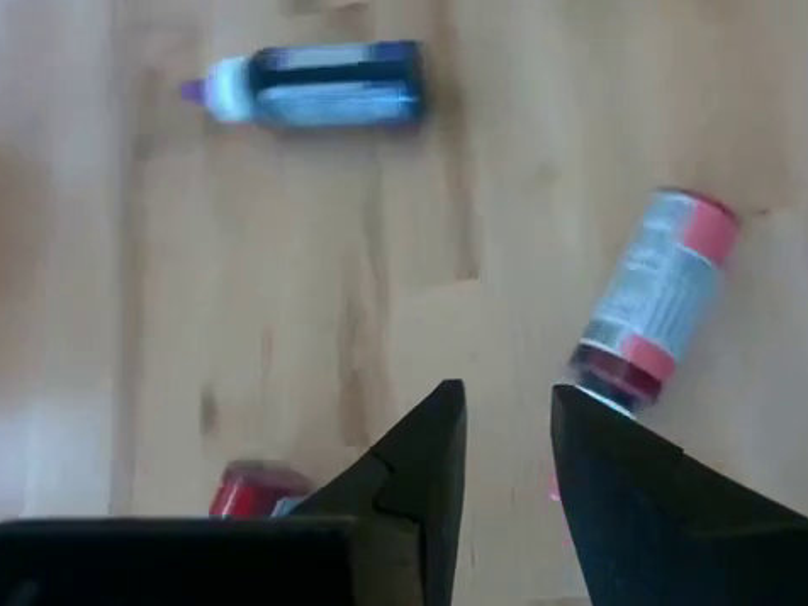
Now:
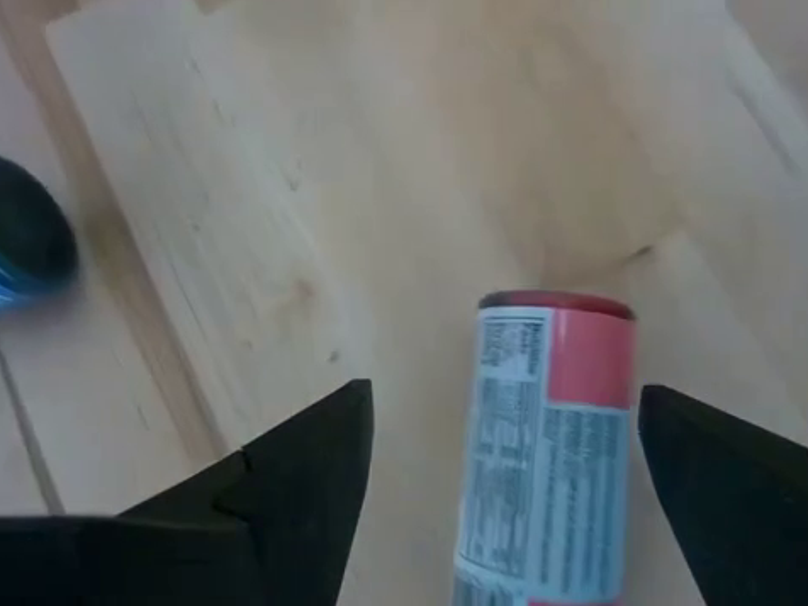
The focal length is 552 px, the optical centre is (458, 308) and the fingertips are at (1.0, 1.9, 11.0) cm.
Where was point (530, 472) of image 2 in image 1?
[655, 276]
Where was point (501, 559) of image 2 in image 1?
[622, 311]
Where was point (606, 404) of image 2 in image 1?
[707, 257]
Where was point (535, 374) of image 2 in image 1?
[673, 228]
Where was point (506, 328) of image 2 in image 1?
[663, 203]
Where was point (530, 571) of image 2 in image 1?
[640, 321]
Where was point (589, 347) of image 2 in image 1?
[705, 224]
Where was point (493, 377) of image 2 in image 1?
[648, 225]
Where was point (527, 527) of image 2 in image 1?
[644, 301]
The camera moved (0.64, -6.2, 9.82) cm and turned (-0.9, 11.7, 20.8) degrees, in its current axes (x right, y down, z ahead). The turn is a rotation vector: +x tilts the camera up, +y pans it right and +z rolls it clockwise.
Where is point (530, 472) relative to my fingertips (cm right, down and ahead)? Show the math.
In image 1: (655, 276)
Lens distortion: small
Corrected for the turn = (655, 276) rotated by (0.9, -11.7, -20.8) degrees = (513, 224)
Shift in y = 224 - 472 = -248 px
Pixels from centre = 224 - 308 = -84 px
Depth = (focal length * move down - pixels from centre * move ahead) / shift = (552 * (-6.2) - (-84) * 9.82) / (-248) = (-3422.4 - (-824.88)) / (-248) = -2597.52 / (-248) = 10.5 cm
Right of the camera = (x - centre x) * depth / focal length = (530 - 458) * 10.5 / 552 = 1.4 cm
Down from the camera = (y - centre y) * depth / focal length = (472 - 308) * 10.5 / 552 = 3.1 cm
From the fingertips = (right, down, depth) - fingertips = (1.4, 3.1, 10.5) - (1.0, 1.9, 11.0) = (0.4, 1.2, -0.5) cm
Is that point where the fingertips would close? maybe
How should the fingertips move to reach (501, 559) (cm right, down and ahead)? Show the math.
In image 1: (622, 311)
Lens distortion: small
Corrected for the turn = (622, 311) rotated by (0.9, -11.7, -20.8) degrees = (497, 266)
Shift in y = 266 - 559 = -293 px
Pixels from centre = 266 - 308 = -42 px
Depth = (focal length * move down - pixels from centre * move ahead) / shift = (552 * (-6.2) - (-42) * 9.82) / (-293) = (-3422.4 - (-412.44)) / (-293) = -3009.96 / (-293) = 10.3 cm
Right of the camera = (x - centre x) * depth / focal length = (501 - 458) * 10.3 / 552 = 0.8 cm
Down from the camera = (y - centre y) * depth / focal length = (559 - 308) * 10.3 / 552 = 4.7 cm
From the fingertips = (right, down, depth) - fingertips = (0.8, 4.7, 10.3) - (1.0, 1.9, 11.0) = (-0.2, 2.8, -0.7) cm
Is that point where the fingertips would close? no
